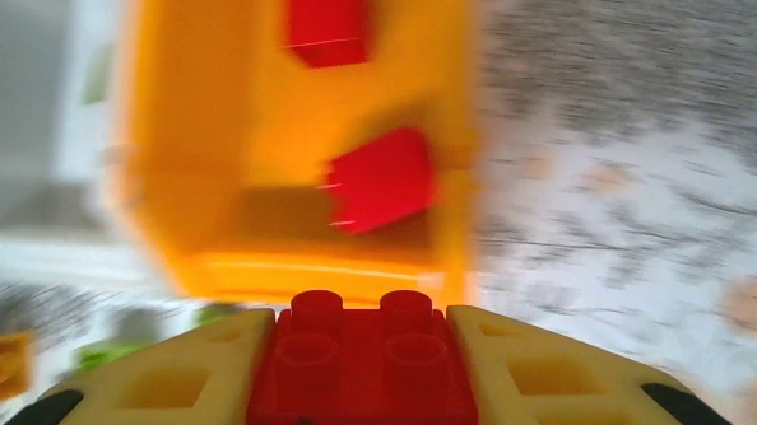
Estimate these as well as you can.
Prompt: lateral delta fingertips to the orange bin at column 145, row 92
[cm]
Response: I'd say 7.4cm to the left.

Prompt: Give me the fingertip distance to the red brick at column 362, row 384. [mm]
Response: 21mm, roughly.

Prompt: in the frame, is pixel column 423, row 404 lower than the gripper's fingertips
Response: Yes.

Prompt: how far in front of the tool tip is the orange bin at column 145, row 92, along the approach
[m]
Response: 0.098m along the approach axis.

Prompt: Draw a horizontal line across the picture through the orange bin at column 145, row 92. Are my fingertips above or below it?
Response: In the picture, the fingertips are below the orange bin at column 145, row 92.

